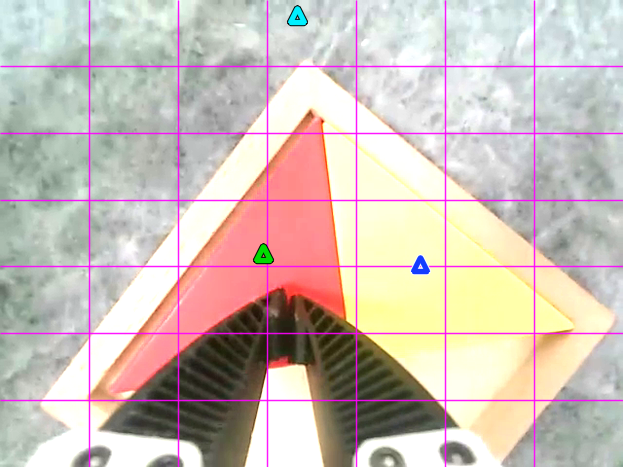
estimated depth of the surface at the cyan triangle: 12.6 centimetres
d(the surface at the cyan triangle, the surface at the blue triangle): 7.9 centimetres
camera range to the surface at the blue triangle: 12.7 centimetres
